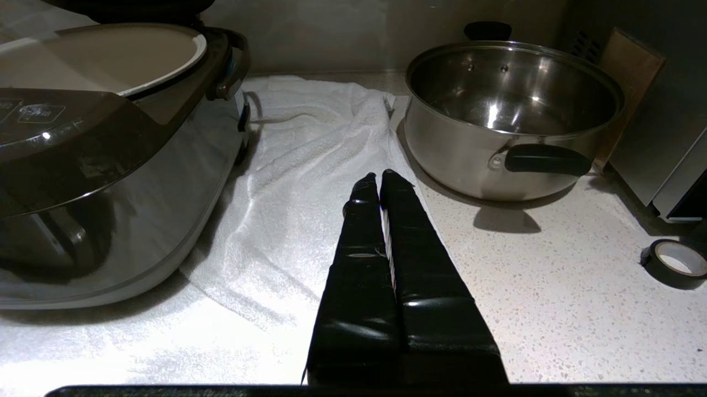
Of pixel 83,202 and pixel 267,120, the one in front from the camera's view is pixel 83,202.
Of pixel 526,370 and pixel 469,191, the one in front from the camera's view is pixel 526,370.
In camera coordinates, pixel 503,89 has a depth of 52.6 cm.
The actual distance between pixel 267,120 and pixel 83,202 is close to 35.0 cm.
